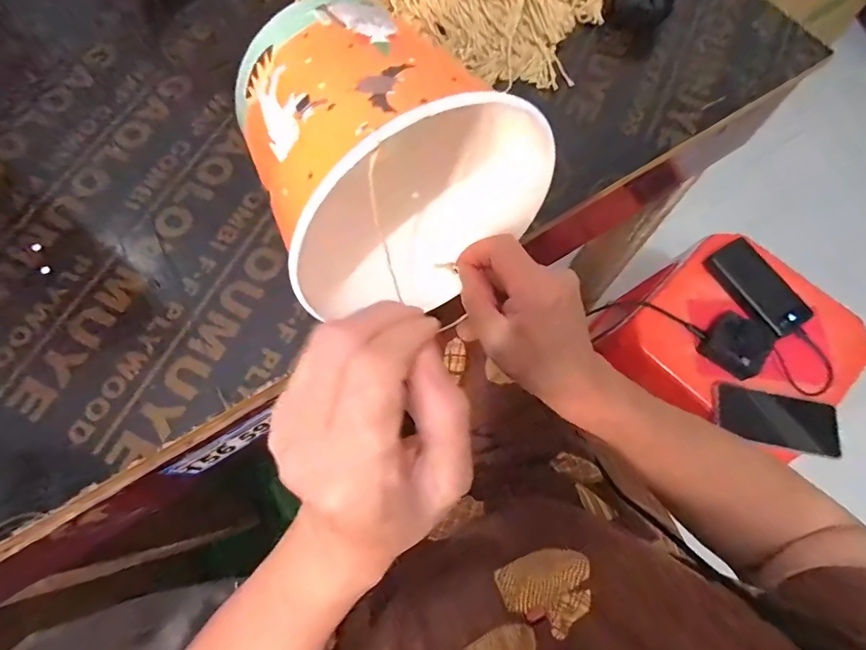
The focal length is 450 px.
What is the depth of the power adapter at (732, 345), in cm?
67.9
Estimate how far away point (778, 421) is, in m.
0.656
